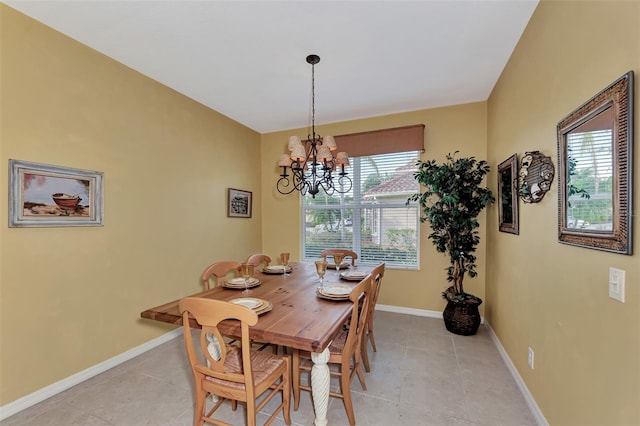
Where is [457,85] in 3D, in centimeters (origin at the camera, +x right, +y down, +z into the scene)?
(152, -141, 306)

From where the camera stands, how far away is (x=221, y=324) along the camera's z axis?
58.3 inches

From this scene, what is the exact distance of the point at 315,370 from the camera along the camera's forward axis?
1647mm

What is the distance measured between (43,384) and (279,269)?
1941 mm

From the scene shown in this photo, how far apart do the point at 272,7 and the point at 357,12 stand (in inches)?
23.7

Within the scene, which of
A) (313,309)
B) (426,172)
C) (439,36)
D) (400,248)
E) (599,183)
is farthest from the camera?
(400,248)

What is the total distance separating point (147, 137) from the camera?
2.86 metres

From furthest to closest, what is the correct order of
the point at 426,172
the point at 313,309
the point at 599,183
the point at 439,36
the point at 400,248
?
the point at 400,248 → the point at 426,172 → the point at 439,36 → the point at 313,309 → the point at 599,183

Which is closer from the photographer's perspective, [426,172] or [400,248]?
[426,172]

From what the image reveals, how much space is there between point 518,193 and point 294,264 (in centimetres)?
225

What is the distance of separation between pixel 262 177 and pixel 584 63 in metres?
4.03

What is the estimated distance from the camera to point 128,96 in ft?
8.77

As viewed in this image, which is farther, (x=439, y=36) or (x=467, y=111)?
(x=467, y=111)

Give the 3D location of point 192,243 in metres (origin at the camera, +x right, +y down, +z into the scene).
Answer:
(-1.56, 0.37, 3.39)

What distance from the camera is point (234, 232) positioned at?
4.10 meters

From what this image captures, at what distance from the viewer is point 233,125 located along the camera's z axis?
409 cm

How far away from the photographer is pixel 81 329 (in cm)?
231

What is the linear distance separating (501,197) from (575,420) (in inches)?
72.6

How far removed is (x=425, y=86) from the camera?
3.09 m

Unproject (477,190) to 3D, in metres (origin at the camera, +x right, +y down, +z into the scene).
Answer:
(1.72, -0.25, 3.04)

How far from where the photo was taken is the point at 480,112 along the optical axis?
11.4 ft

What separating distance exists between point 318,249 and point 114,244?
8.76 feet

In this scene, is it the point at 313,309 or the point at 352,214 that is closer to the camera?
the point at 313,309
